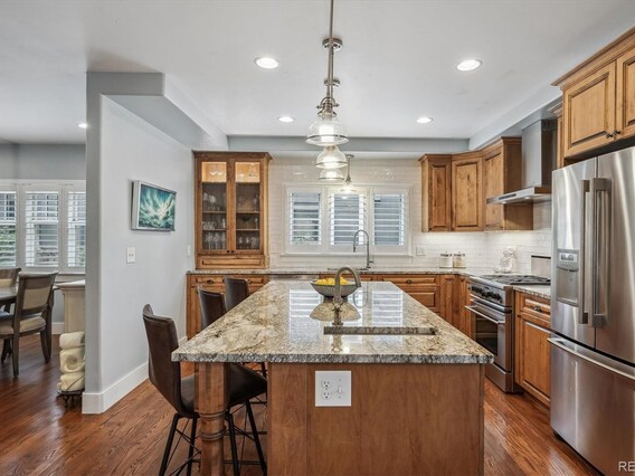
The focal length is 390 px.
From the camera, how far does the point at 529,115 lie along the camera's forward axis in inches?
133

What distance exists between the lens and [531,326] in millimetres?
2964

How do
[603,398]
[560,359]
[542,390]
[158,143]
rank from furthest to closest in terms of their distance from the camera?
[158,143], [542,390], [560,359], [603,398]

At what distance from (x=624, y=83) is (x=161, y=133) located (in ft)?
12.5

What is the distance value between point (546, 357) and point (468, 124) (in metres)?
2.55

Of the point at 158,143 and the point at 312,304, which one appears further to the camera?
the point at 158,143

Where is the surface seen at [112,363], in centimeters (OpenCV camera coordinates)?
(-164, 101, 316)

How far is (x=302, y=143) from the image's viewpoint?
190 inches

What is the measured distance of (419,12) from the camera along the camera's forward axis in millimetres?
2099

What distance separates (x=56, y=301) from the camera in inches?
215

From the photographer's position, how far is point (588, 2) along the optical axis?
6.50 feet

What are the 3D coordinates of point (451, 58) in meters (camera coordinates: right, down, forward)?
(0.93, -1.25, 2.64)

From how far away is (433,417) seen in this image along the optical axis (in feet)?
4.59

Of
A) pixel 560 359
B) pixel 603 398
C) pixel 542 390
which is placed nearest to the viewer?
pixel 603 398

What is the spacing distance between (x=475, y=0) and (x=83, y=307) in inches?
146

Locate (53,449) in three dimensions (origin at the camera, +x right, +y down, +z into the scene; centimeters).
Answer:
(-164, 132, 247)

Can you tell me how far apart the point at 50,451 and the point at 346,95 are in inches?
131

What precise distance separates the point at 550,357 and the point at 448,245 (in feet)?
9.42

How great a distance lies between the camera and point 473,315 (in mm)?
3894

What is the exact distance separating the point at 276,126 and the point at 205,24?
6.88 feet

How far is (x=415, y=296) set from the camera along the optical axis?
15.5ft

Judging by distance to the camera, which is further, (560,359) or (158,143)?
(158,143)

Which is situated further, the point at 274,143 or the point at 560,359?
the point at 274,143
